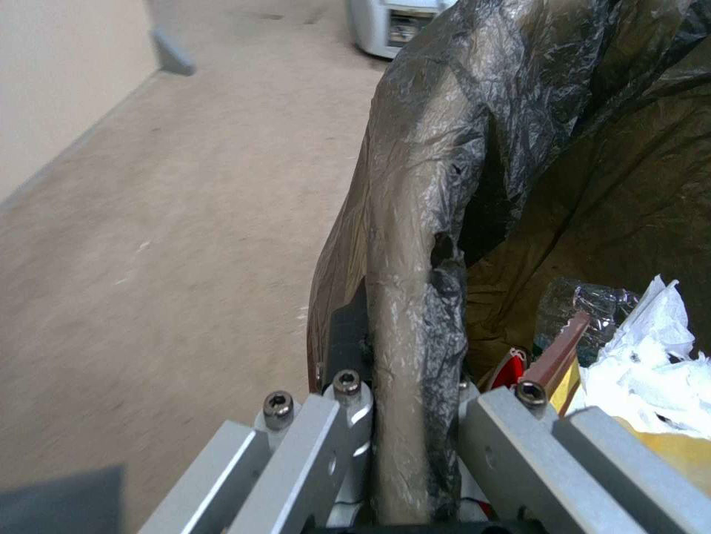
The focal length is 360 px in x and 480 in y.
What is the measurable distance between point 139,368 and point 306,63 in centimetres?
80.2

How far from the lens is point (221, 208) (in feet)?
2.38

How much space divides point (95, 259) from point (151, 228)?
0.330 feet

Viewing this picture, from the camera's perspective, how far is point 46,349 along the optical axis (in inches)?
21.23

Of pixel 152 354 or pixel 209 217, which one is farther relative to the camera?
pixel 209 217

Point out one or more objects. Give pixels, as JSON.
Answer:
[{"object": "clear bottle", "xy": [571, 308]}]

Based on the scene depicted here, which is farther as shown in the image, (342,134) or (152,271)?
(342,134)

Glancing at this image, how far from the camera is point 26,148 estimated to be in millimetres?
778

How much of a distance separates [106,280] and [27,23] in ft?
1.59

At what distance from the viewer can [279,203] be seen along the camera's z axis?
72.6 centimetres

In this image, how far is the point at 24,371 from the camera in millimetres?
518

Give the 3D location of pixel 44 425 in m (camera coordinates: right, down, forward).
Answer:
(-0.408, 0.152, 0.472)

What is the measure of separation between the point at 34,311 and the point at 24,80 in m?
0.44

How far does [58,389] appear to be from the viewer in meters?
0.50

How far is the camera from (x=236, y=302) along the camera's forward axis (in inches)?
23.17

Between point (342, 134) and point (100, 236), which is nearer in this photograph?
point (100, 236)

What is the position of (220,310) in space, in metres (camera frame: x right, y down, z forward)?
(-0.215, 0.047, 0.580)

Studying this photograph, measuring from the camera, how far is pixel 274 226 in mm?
689
